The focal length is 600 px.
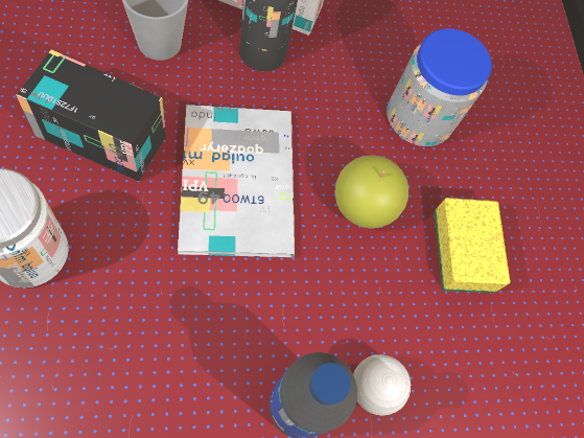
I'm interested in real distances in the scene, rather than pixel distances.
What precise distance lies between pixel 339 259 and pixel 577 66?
0.455 metres

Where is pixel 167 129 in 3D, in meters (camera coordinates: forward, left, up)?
(0.693, 0.144, 0.104)

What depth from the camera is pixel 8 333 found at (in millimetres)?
581

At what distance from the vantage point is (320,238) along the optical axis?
66.6 cm

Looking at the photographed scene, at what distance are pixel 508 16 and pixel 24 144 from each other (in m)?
0.657

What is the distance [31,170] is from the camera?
65.0 centimetres

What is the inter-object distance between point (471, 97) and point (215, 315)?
35.6 centimetres

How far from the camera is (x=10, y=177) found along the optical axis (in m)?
0.515

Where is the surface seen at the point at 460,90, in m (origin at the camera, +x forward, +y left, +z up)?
(0.626, -0.176, 0.135)

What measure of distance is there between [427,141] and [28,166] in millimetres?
454

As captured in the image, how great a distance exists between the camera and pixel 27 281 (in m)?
0.580

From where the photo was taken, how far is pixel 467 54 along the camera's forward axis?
64.2cm

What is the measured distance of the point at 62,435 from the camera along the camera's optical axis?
21.79 inches

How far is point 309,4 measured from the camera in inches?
28.65

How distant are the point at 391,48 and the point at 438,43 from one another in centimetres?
15.1

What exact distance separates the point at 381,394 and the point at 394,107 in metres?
0.336

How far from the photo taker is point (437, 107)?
25.68 inches

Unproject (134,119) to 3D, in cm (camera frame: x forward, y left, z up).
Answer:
(60.1, 15.8, 9.9)
